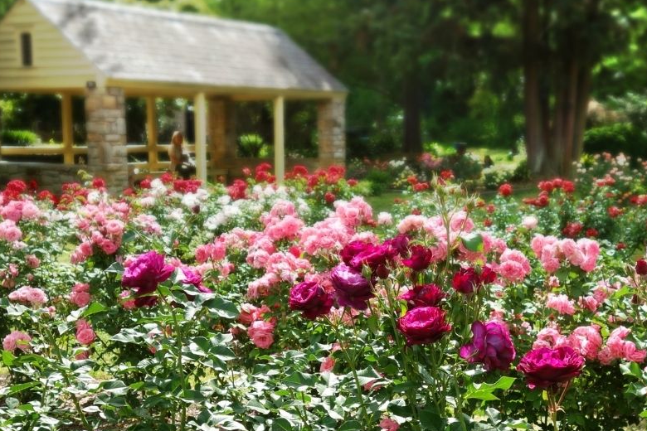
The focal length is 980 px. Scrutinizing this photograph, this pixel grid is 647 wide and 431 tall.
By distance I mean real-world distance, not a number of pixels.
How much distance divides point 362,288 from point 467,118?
1437 inches

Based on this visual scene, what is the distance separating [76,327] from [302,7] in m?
23.7

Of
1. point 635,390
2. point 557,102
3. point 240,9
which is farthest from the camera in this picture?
point 240,9

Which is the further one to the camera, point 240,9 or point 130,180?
point 240,9

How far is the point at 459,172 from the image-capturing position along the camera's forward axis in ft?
70.2

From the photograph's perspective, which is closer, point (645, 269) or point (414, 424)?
point (414, 424)

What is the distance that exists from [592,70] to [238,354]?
839 inches

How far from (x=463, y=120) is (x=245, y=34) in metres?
17.7

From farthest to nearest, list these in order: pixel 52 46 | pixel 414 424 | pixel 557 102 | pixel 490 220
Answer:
pixel 557 102 → pixel 52 46 → pixel 490 220 → pixel 414 424

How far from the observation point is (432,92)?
38.2m

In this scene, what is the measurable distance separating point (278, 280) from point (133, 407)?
3.87 ft

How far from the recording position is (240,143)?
91.1ft

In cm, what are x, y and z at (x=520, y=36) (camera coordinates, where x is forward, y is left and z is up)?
(2242, -450, 407)

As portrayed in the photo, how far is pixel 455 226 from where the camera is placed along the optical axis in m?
3.18

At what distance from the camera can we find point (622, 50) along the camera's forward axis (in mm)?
21025

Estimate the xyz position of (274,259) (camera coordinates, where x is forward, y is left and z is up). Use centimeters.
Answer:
(418, 21, -19)

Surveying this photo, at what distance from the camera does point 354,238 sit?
11.2 ft

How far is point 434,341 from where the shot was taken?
239 centimetres

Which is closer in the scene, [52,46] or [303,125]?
[52,46]

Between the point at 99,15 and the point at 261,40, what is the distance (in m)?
4.21

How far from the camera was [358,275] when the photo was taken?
2639mm

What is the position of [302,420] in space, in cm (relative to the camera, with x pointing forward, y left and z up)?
(303, 7, -64)

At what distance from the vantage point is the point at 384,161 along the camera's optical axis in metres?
24.4
